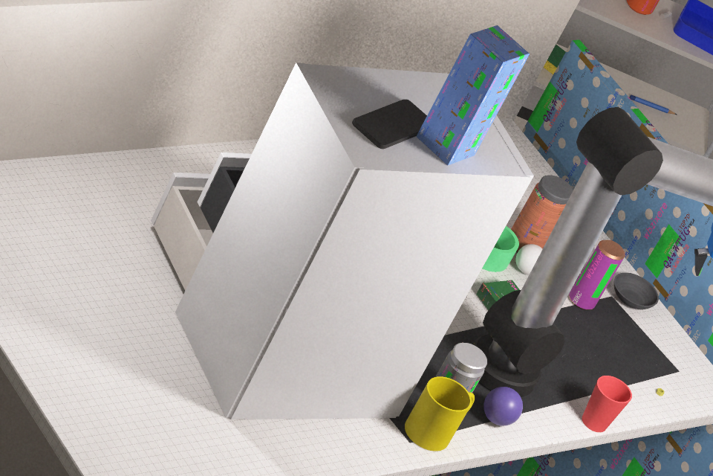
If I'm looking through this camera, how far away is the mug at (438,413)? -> about 4.86 metres
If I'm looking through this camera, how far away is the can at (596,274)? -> about 5.34 metres
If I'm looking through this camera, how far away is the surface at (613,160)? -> about 4.78 metres
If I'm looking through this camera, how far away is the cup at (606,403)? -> about 5.08 metres
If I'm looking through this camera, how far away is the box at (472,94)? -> about 4.49 metres
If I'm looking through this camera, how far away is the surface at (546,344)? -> about 5.05 metres
